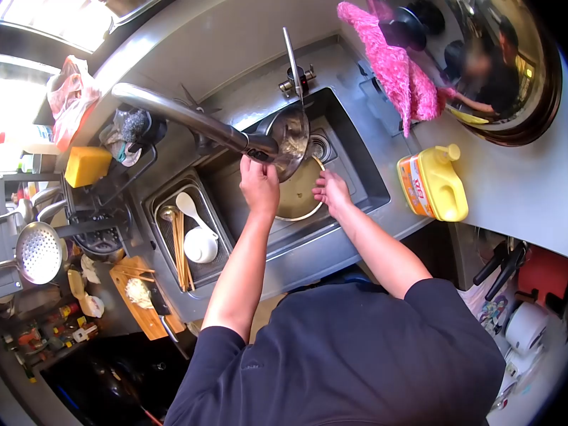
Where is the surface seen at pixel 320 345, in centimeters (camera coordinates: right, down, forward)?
(5.0, 16.7, 23.8)

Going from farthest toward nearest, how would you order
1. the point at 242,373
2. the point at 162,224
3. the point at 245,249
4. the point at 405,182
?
the point at 162,224
the point at 405,182
the point at 245,249
the point at 242,373

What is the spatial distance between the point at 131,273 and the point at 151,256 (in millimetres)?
140

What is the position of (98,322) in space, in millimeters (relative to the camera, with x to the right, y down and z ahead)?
(-971, 591, 731)

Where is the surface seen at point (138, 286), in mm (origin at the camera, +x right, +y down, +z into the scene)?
(-525, 270, 634)

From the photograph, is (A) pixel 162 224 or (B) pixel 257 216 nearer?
(B) pixel 257 216

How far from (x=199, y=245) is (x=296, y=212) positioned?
1.709ft

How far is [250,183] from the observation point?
0.436 metres

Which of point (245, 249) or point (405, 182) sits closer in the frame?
point (245, 249)

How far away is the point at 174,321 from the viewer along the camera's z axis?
0.631 meters

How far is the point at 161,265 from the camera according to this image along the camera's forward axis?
0.647 meters

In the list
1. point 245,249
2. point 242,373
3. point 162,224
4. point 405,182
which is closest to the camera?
point 242,373

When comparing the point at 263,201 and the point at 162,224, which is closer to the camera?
the point at 263,201

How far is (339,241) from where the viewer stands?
55.2cm

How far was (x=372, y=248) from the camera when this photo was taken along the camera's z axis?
428 mm

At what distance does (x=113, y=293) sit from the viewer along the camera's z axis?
2.425 ft

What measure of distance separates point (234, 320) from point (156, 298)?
1.589 feet

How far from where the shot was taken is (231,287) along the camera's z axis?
371 millimetres

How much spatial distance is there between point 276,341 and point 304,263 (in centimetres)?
31.8

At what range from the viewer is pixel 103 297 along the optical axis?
2.394 feet

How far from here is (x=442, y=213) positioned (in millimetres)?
347

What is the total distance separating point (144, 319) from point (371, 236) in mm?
854

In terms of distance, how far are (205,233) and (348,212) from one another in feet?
1.391
